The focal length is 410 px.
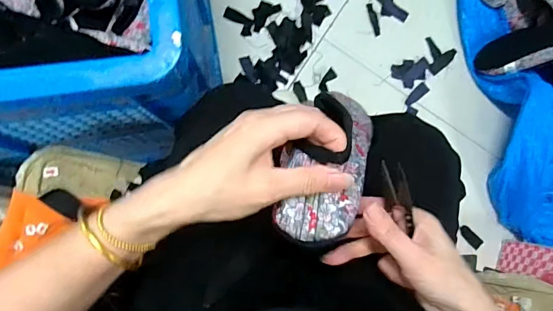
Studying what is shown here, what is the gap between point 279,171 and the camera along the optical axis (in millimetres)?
280

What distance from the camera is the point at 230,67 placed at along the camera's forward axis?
35.41 inches

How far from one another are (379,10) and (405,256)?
0.757 metres

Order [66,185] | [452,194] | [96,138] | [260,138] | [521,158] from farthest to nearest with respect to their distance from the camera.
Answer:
[521,158], [96,138], [66,185], [452,194], [260,138]

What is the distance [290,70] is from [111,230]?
0.676m

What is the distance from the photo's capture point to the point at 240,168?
10.69 inches

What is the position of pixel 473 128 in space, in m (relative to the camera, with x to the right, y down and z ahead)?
(0.445, -0.060, 0.888)

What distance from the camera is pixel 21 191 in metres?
0.450

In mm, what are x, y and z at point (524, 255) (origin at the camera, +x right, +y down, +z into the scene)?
(513, 206, 785)

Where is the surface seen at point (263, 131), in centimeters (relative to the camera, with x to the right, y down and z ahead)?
(-0.7, -1.5, 27.1)

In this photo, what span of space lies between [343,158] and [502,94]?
29.15 inches

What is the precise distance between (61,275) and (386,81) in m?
0.764

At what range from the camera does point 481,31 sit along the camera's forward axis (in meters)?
0.908

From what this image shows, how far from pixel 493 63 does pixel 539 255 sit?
0.417m

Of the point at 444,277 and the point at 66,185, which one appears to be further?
the point at 66,185

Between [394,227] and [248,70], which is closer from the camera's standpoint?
[394,227]

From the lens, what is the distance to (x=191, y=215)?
0.916 feet

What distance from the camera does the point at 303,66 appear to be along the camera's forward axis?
908 millimetres

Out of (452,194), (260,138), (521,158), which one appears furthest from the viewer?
(521,158)

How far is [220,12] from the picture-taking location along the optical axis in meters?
0.920

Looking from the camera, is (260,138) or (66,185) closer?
(260,138)

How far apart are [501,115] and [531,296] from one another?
521 millimetres

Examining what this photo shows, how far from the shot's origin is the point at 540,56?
2.673 feet
